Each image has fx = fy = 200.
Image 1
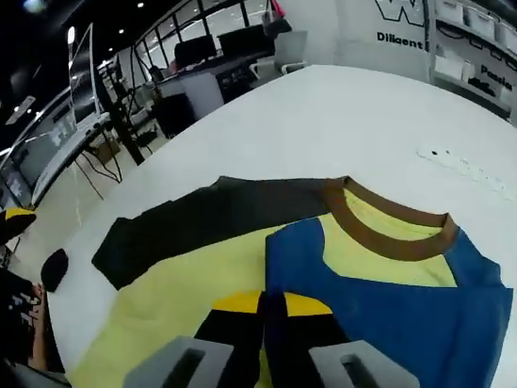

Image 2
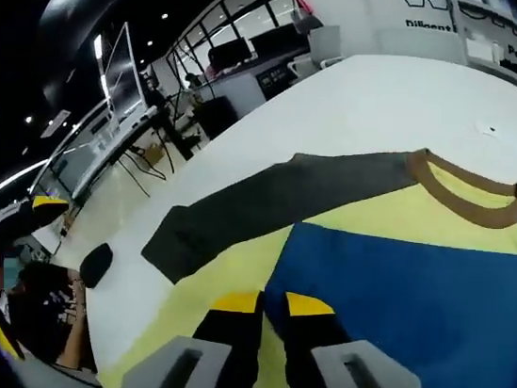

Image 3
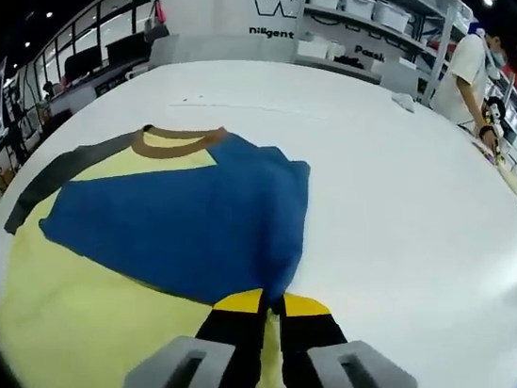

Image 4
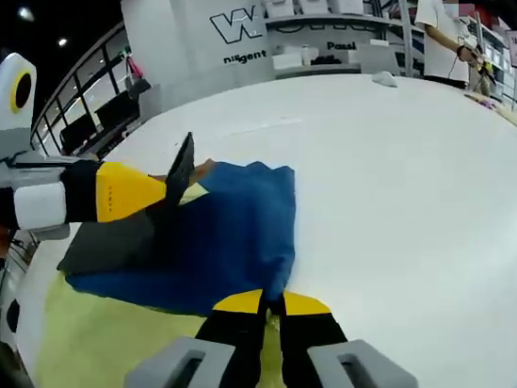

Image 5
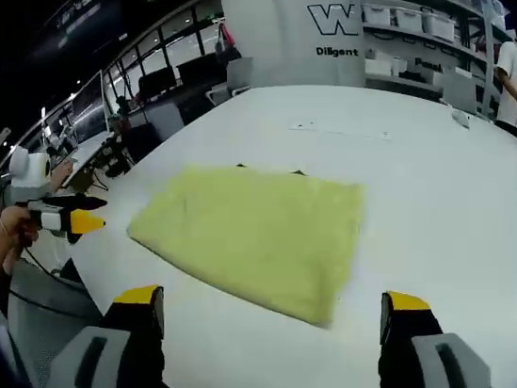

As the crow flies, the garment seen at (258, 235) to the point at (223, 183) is 14.3 cm.
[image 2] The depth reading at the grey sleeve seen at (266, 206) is 18.9 cm.
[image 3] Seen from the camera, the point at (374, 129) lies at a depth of 31.4 cm.
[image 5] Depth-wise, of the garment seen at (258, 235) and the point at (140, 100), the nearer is the garment seen at (258, 235).
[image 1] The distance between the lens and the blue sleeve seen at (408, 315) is 9.2 cm.
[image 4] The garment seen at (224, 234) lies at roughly 16.4 cm from the camera.
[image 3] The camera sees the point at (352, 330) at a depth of 9.9 cm.
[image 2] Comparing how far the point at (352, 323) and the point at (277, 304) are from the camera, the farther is the point at (277, 304).
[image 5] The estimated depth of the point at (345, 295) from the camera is 17.6 cm.
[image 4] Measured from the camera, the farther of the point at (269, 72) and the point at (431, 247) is the point at (269, 72).
